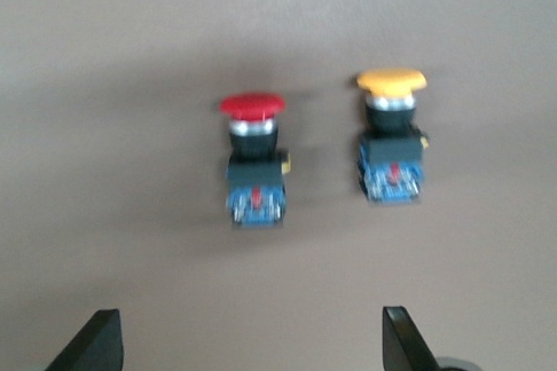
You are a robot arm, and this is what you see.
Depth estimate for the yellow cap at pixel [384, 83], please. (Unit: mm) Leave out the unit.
253
